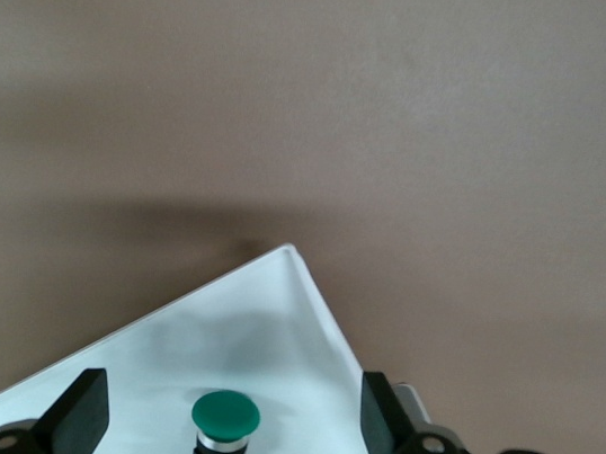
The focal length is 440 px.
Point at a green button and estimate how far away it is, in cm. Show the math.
Pixel: (225, 415)
Endpoints: (199, 428), (251, 402)
Size in pixels = sqrt((251 - 199)**2 + (428 - 402)**2) = 58 px
Actual size ~ 3.2 cm
Distance from the camera = focal length * actual size / size in pixels = 440 * 3.2 / 58 = 24.3 cm
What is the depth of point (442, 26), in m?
0.292
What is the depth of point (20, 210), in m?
0.343
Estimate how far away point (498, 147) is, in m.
0.301
